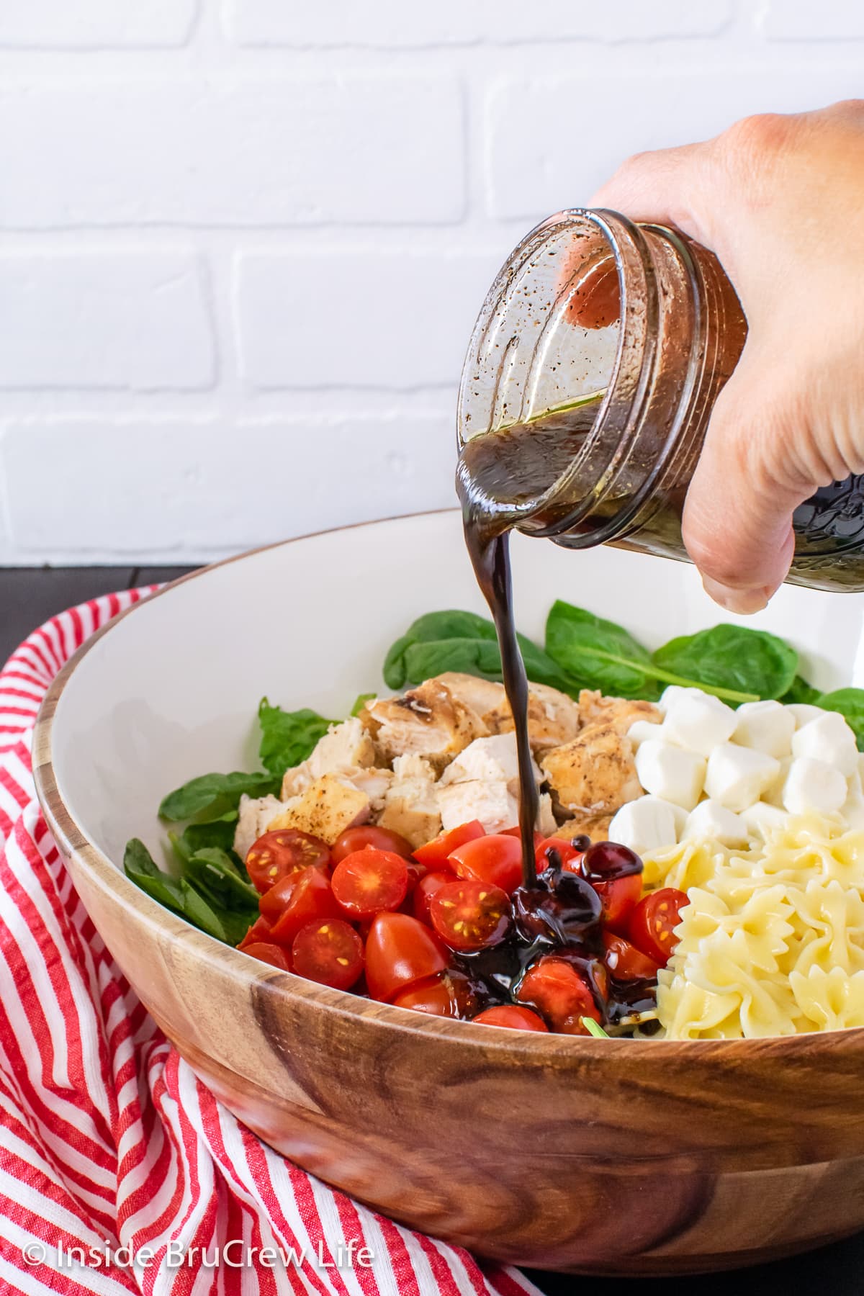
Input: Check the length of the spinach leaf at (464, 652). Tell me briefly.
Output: 6.6 cm, roughly.
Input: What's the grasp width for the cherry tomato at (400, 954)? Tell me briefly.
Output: Approximately 2.1 cm.
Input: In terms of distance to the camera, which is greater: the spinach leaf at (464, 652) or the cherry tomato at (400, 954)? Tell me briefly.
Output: I'd go with the spinach leaf.
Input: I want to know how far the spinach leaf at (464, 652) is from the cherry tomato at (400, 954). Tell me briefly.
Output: The distance is about 16.6 cm.
